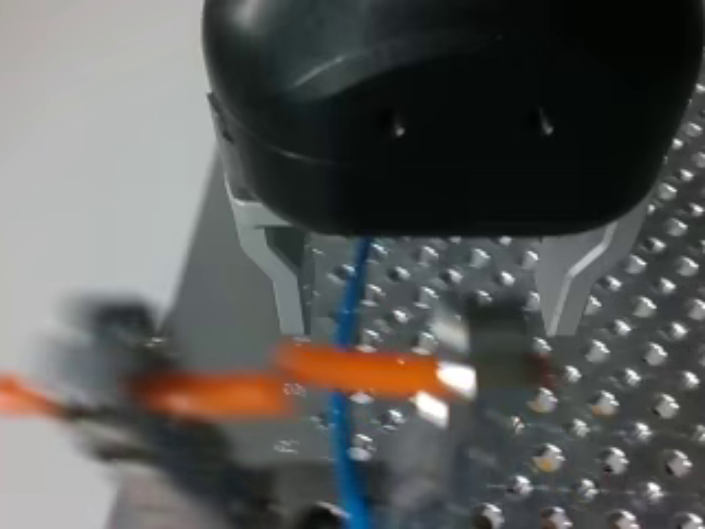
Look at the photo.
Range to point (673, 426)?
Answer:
About 214 millimeters.
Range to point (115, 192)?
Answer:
About 307 millimeters.
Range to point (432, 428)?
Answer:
About 215 millimeters.
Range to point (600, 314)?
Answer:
About 241 millimeters.
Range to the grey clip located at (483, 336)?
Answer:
About 236 millimeters.
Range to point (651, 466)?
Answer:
About 206 millimeters.
